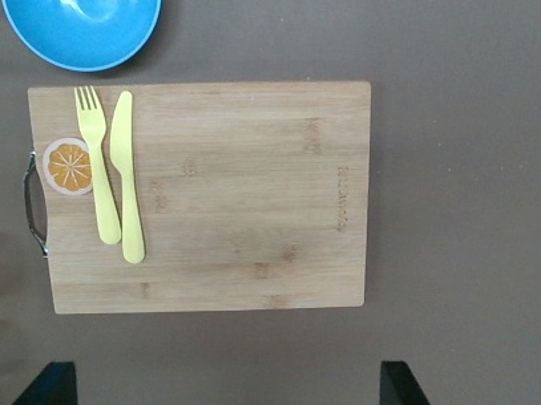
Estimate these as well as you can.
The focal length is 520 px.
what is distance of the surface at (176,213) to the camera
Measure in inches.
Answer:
20 in
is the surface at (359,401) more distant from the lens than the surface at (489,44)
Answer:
Yes
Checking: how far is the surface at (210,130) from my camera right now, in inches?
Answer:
20 in
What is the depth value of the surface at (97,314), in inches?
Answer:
22 in
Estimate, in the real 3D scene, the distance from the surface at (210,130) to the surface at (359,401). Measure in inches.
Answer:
14 in
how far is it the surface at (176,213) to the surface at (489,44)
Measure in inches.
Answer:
14 in
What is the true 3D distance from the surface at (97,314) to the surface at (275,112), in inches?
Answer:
11 in
